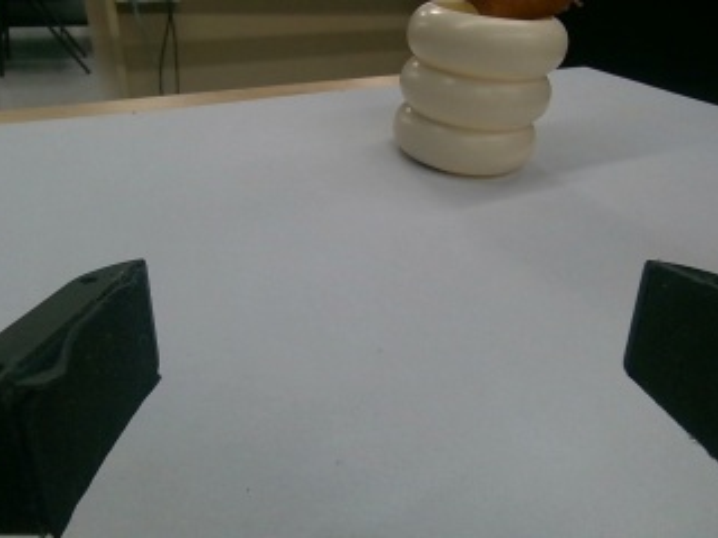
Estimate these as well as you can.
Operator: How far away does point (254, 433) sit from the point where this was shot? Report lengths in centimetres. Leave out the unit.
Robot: 16.3
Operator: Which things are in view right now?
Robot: Gripper fingers, white tabletop, cream ringed object, orange-brown item
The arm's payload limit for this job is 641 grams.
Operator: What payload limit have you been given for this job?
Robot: 641 grams
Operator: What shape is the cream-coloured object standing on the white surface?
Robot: It is shaped like a stack of three rounded rings.
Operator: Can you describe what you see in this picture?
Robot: Your two dark gripper fingers are open over a white tabletop, with a glossy cream-coloured ringed object holding something orange-brown near the far edge.
